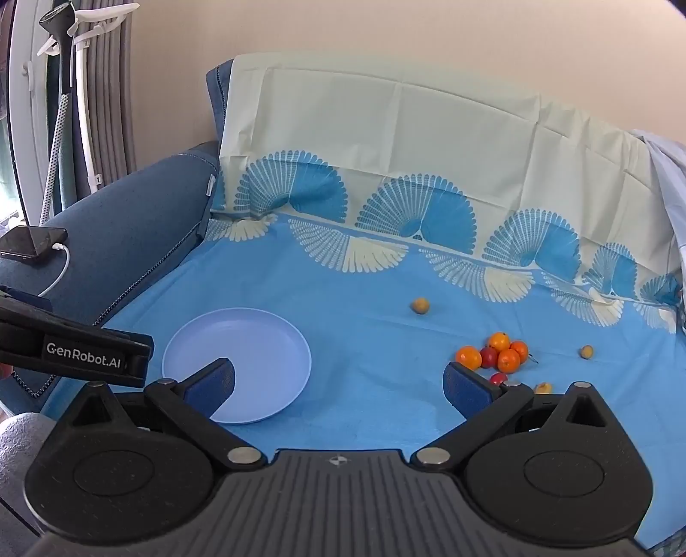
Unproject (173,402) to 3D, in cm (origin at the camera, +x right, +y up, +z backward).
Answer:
(-4.5, -3.1, -7.5)

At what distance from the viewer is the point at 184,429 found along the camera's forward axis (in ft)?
0.207

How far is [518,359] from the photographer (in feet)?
1.387

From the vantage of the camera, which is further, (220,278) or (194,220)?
(194,220)

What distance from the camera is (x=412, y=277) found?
60.0cm

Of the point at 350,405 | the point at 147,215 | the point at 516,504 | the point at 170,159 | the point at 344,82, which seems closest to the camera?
the point at 516,504

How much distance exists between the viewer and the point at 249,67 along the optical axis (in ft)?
1.903

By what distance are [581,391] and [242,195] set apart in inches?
27.89

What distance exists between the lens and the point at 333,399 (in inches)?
14.88

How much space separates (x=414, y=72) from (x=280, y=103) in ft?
0.959

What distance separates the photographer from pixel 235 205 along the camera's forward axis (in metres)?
0.682

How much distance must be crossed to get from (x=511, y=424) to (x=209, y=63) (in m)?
1.014

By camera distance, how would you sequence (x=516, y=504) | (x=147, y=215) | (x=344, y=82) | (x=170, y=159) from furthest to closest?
(x=170, y=159) > (x=344, y=82) > (x=147, y=215) > (x=516, y=504)

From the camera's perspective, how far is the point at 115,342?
0.334 ft

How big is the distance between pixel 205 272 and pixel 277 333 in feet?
0.676

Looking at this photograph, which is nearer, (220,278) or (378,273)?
(220,278)

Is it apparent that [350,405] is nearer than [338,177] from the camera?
Yes

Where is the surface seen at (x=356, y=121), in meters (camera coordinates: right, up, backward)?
(0.034, 0.346, -0.602)

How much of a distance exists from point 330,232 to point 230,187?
0.251 m

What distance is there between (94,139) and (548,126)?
121.9 centimetres

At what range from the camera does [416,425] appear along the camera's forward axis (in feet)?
1.165

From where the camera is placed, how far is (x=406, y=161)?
626 millimetres

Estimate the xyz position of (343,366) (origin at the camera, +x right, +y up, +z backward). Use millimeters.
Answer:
(4, -106, -425)
